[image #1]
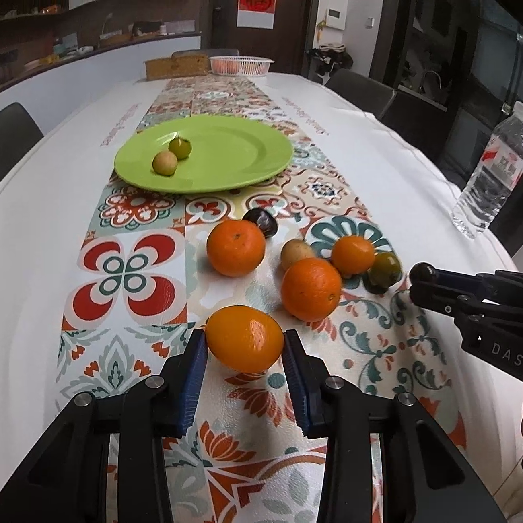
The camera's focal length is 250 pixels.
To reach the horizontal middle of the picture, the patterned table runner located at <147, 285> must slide right.
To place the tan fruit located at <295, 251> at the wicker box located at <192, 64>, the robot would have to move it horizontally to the left in the image.
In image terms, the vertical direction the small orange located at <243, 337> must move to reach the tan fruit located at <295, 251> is up.
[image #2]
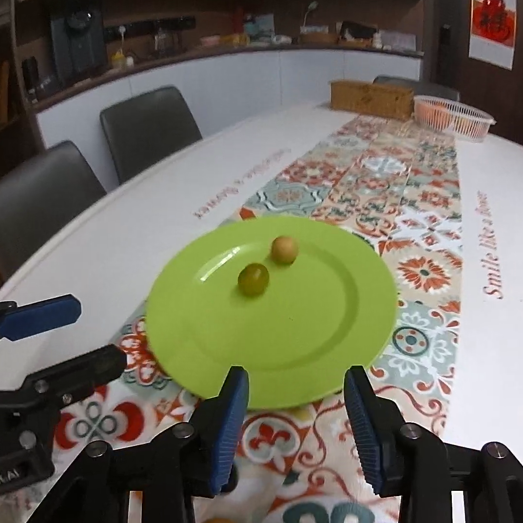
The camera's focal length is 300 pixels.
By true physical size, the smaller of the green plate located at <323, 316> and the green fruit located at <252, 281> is the green fruit.
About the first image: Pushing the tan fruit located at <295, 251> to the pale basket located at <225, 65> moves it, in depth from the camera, farther
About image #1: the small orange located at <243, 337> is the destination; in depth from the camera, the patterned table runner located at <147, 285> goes closer
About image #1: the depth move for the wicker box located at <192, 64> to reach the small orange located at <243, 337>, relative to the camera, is closer
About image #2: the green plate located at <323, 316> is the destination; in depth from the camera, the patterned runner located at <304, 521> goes farther
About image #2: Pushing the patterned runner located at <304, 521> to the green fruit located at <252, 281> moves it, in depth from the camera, farther
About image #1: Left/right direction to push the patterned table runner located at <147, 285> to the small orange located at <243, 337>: right.
